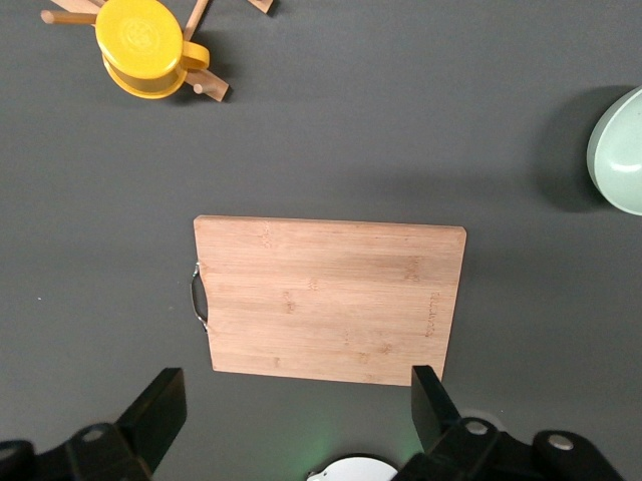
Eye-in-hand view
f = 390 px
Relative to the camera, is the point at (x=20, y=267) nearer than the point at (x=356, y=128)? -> nope
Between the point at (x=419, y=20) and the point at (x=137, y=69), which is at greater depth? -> the point at (x=419, y=20)
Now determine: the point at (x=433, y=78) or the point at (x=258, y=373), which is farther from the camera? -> the point at (x=258, y=373)
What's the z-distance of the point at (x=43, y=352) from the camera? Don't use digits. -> sixty centimetres
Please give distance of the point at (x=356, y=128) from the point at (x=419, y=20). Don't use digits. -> twelve centimetres
